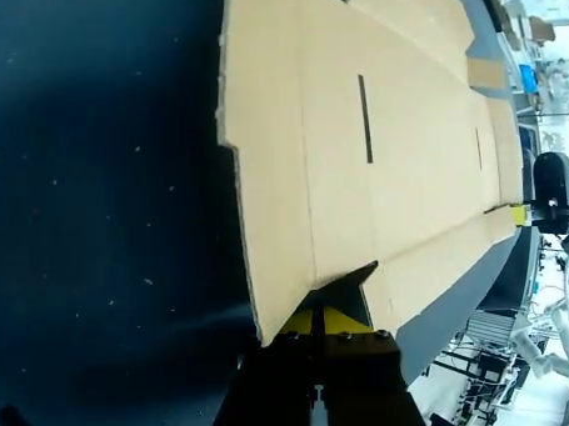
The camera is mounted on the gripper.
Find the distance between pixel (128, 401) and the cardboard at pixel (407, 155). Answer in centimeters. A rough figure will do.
Straight line: 17 centimeters.
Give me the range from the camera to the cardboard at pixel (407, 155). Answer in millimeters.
It's about 131 millimeters away.
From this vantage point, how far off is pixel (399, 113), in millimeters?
Looks like 128 millimeters.
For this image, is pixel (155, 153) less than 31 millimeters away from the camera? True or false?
False.
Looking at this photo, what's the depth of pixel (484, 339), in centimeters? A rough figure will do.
Roughly 131 centimeters.
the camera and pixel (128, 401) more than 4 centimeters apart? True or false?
True.
